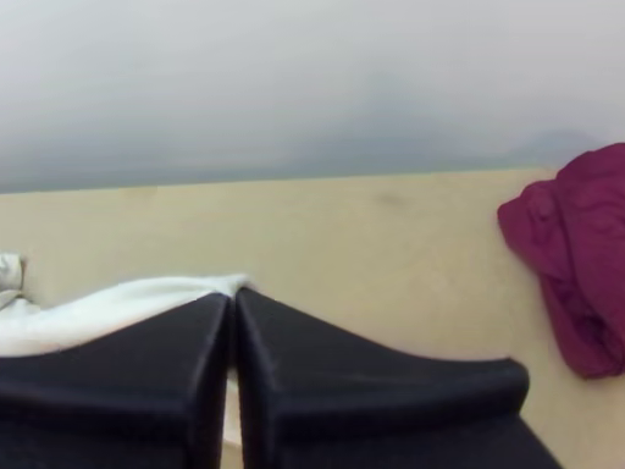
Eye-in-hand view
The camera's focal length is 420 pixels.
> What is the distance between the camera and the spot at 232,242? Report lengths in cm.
43.1
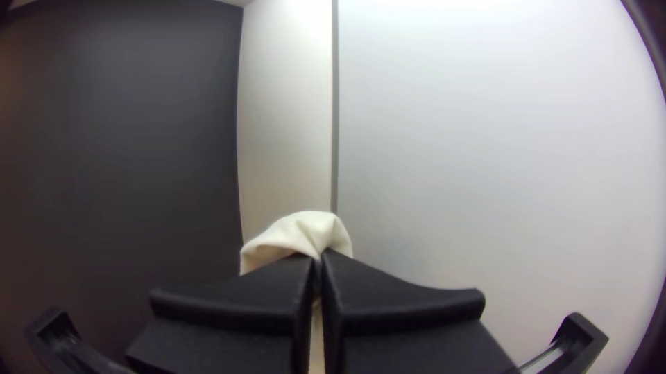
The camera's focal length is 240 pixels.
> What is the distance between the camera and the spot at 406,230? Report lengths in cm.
60.4
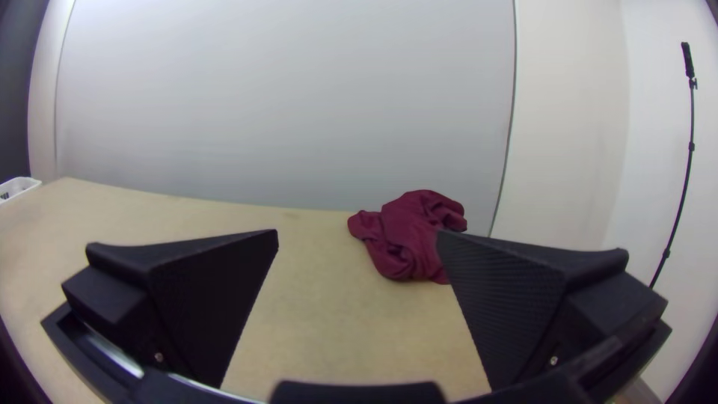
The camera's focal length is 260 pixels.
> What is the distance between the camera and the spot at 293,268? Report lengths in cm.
33.2
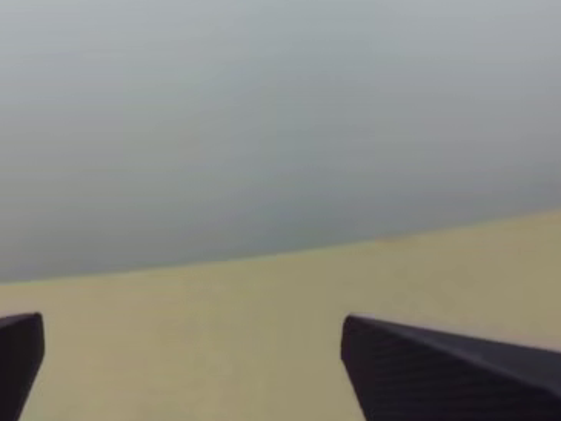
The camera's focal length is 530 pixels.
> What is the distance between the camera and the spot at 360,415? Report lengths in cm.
27.0
